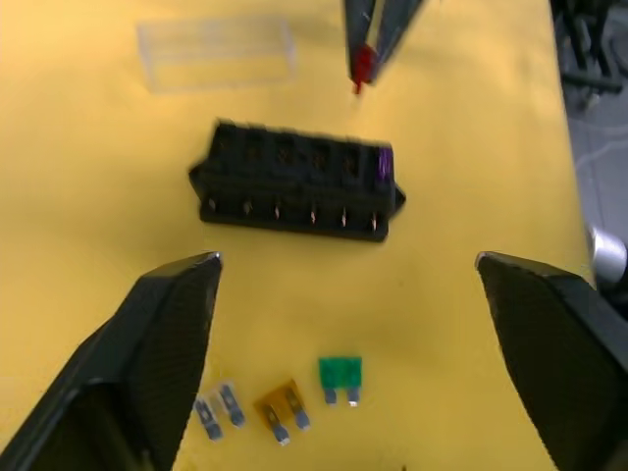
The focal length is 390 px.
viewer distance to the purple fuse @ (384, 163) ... 0.18 metres
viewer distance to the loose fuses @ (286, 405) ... 0.15 metres
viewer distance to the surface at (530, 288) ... 0.08 metres
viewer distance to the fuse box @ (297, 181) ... 0.17 metres
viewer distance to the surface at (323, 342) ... 0.16 metres
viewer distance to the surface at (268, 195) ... 0.18 metres
